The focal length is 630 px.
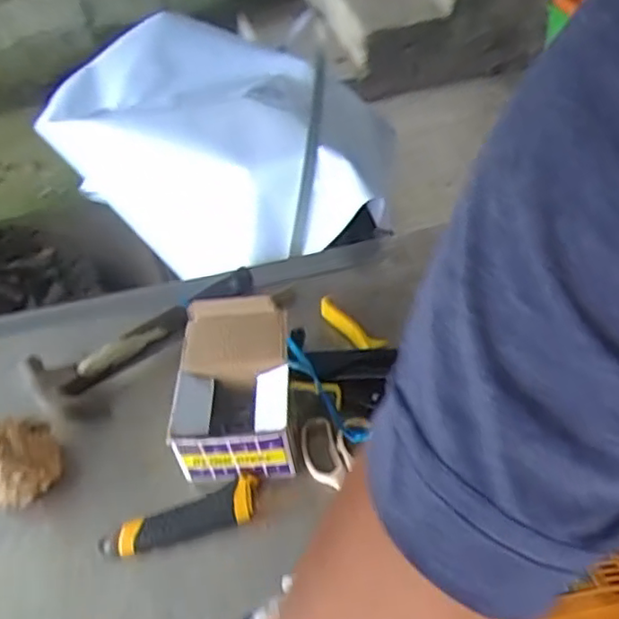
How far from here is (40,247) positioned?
6.493 feet

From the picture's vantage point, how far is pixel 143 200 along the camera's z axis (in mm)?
1179

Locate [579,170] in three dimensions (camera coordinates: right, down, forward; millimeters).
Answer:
(62, -32, 144)

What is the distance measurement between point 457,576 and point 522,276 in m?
0.079

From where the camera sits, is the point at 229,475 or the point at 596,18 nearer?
the point at 596,18

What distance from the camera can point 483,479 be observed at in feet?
0.528

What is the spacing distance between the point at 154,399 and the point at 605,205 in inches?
24.69

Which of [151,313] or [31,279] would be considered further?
[31,279]

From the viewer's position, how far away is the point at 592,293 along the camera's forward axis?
0.473 feet

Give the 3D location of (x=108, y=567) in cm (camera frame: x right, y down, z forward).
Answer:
(-18.1, 23.2, 56.7)

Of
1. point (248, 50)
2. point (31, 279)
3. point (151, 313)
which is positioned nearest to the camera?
point (151, 313)

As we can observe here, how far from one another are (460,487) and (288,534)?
45.9 centimetres

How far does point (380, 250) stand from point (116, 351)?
371 mm

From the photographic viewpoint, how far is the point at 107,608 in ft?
1.793

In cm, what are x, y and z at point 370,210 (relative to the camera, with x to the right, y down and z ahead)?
(8.6, -14.0, 89.0)

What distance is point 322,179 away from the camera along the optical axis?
950mm

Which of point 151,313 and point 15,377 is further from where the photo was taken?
point 151,313

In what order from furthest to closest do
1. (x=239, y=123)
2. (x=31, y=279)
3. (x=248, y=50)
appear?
(x=31, y=279) → (x=248, y=50) → (x=239, y=123)

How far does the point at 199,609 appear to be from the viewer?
54.0 centimetres

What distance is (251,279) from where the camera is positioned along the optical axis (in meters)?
0.818

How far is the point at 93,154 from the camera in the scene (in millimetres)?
1167

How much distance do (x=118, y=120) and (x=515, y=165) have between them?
1108 millimetres

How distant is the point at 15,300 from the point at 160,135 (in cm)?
90.8
